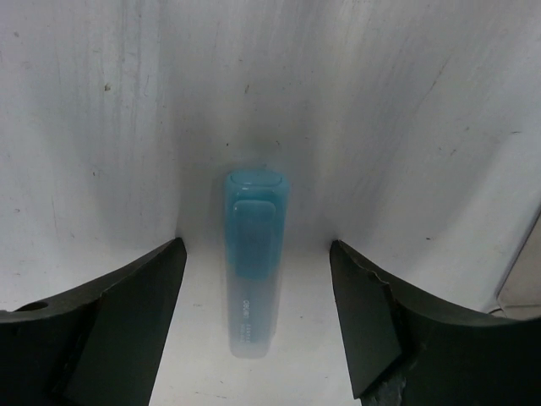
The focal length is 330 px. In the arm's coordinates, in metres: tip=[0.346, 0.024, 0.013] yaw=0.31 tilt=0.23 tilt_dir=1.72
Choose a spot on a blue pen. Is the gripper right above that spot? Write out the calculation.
Blue pen: at (252, 288)
Going straight down, the gripper lands at: (256, 244)
Error right in the picture: about -0.002 m
Error up in the picture: about -0.017 m
Picture right, in the arm's axes = (cos(yaw), sin(yaw)) = (cos(0.31), sin(0.31)) = (0.952, 0.305)
Picture up, in the arm's axes = (-sin(yaw), cos(yaw)) = (-0.305, 0.952)
Move = error right * picture right + error up * picture up = -0.002 * (0.952, 0.305) + (-0.017) * (-0.305, 0.952) = (0.003, -0.017) m
New position = tip + move = (0.346, 0.024) + (0.003, -0.017) = (0.349, 0.007) m
Length of the move = sqrt(0.003^2 + (-0.017)^2) = 0.017 m
Lined up (within 0.02 m)? 0.017 < 0.02, so yes
